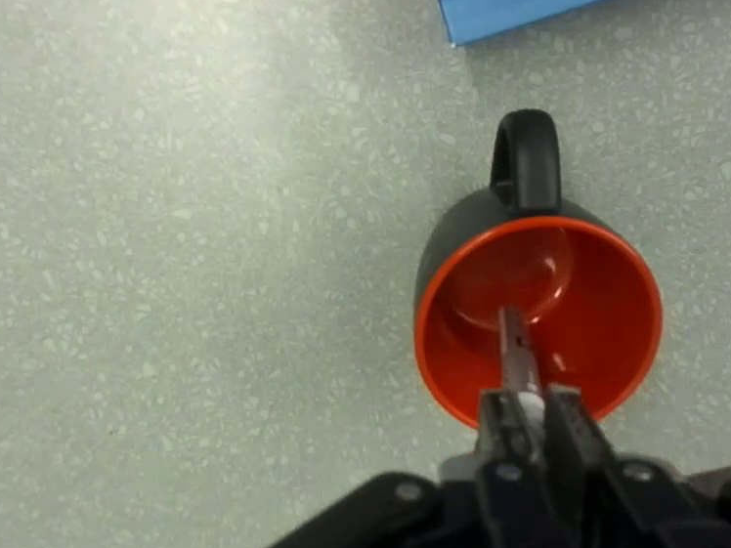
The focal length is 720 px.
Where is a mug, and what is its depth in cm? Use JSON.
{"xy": [522, 250], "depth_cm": 31.9}
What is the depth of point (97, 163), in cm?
31.0
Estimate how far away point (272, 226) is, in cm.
32.4
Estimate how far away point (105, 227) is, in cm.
32.3
